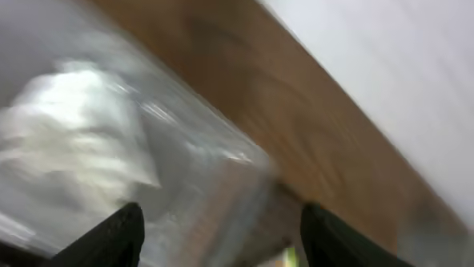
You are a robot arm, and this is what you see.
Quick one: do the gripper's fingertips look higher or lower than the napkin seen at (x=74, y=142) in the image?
lower
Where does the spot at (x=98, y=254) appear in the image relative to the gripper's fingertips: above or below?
below
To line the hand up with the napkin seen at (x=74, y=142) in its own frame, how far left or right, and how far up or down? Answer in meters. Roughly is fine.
left by 0.14 / down by 0.05
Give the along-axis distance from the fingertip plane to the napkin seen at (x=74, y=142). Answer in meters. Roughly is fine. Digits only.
0.15
